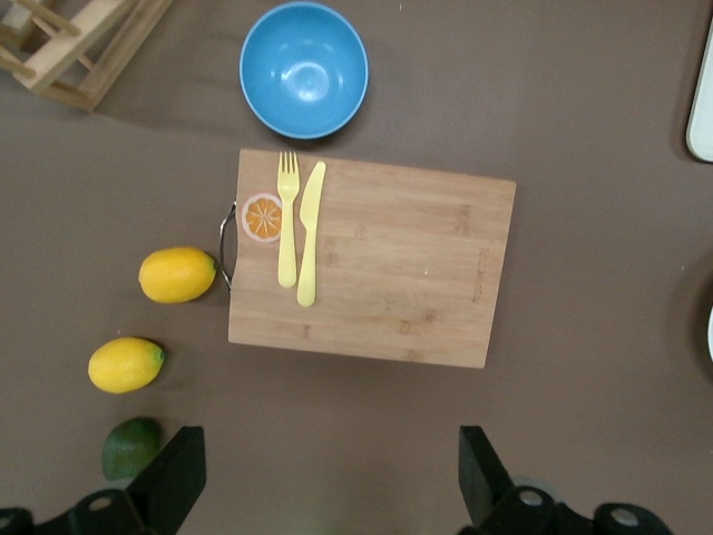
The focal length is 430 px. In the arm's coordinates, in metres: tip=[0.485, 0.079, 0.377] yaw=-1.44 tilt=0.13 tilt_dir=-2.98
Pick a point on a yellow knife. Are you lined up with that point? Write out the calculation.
Yellow knife: pixel (313, 190)
Going straight down, the gripper lands at: (350, 257)
Offset right in the picture ≈ -0.041 m
Offset up in the picture ≈ 0.082 m
Picture right, in the arm's axes = (cos(yaw), sin(yaw)) = (cos(-1.44), sin(-1.44)) = (0.130, -0.991)
Picture up, in the arm's axes = (-sin(yaw), cos(yaw)) = (0.991, 0.130)
Move = offset right × picture right + offset up × picture up = -0.041 × (0.130, -0.991) + 0.082 × (0.991, 0.130) = (0.076, 0.051) m
Target = tip + move = (0.485, 0.079) + (0.076, 0.051) = (0.561, 0.130) m
Distance to move = √(0.076² + 0.051²) = 0.092 m
Lined up (within 0.02 m)? 0.092 ≥ 0.02, so no
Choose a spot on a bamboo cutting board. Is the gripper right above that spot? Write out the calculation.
Bamboo cutting board: pixel (412, 240)
Going straight down, the gripper lands at: (350, 257)
Offset right in the picture ≈ 0.077 m
Offset up in the picture ≈ 0.019 m
Picture right, in the arm's axes = (cos(yaw), sin(yaw)) = (cos(-1.44), sin(-1.44)) = (0.130, -0.991)
Picture up, in the arm's axes = (-sin(yaw), cos(yaw)) = (0.991, 0.130)
Move = offset right × picture right + offset up × picture up = 0.077 × (0.130, -0.991) + 0.019 × (0.991, 0.130) = (0.029, -0.074) m
Target = tip + move = (0.485, 0.079) + (0.029, -0.074) = (0.514, 0.005) m
Distance to move = √(0.029² + (-0.074)²) = 0.079 m
Lined up (within 0.02 m)? 0.079 ≥ 0.02, so no
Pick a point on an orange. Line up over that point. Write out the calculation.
Orange: pixel (261, 217)
Going straight down, the gripper lands at: (350, 257)
Offset right in the picture ≈ -0.104 m
Offset up in the picture ≈ 0.051 m
Picture right, in the arm's axes = (cos(yaw), sin(yaw)) = (cos(-1.44), sin(-1.44)) = (0.130, -0.991)
Picture up, in the arm's axes = (-sin(yaw), cos(yaw)) = (0.991, 0.130)
Move = offset right × picture right + offset up × picture up = -0.104 × (0.130, -0.991) + 0.051 × (0.991, 0.130) = (0.037, 0.110) m
Target = tip + move = (0.485, 0.079) + (0.037, 0.110) = (0.522, 0.189) m
Distance to move = √(0.037² + 0.110²) = 0.116 m
Lined up already (within 0.02 m)? 0.116 ≥ 0.02, so no
